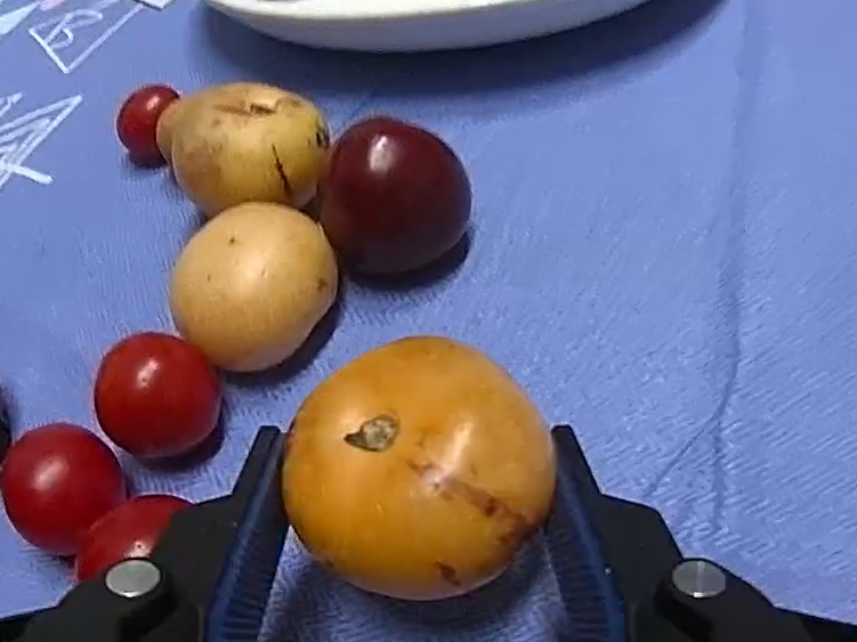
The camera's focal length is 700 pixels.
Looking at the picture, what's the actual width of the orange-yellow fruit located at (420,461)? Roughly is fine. approx. 0.04m
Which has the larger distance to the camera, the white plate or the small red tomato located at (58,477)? the white plate
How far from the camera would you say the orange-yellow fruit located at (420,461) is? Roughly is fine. approx. 0.10m
